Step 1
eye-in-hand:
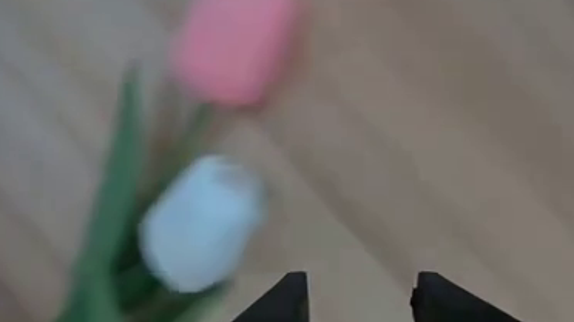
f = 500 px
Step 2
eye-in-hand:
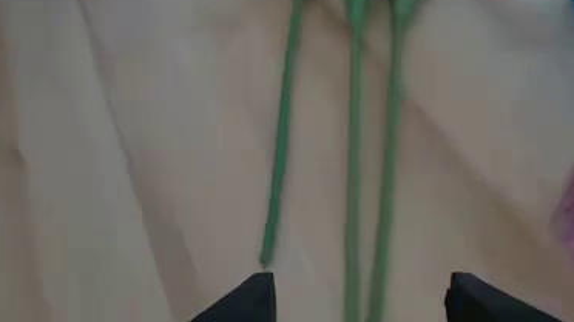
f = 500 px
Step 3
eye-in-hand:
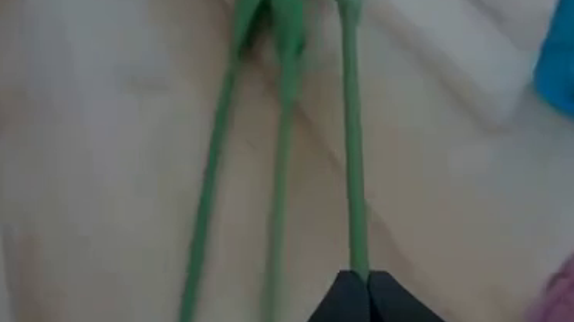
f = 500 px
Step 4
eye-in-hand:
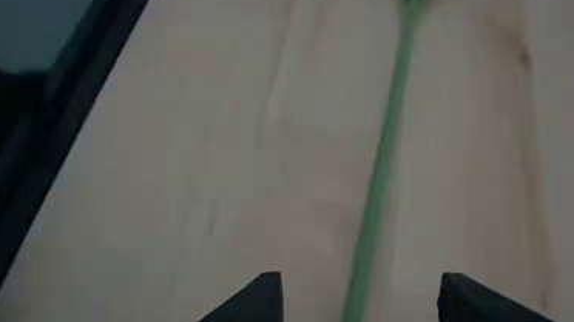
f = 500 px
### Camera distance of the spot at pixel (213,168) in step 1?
0.184 m

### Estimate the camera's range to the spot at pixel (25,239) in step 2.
0.221 m

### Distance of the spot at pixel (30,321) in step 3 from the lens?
0.175 m

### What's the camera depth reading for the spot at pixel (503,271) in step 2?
0.182 m

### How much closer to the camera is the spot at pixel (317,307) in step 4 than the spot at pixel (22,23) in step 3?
0.169 m

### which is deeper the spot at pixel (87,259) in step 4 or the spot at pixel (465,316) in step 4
the spot at pixel (87,259) in step 4

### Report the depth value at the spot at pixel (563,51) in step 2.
0.252 m

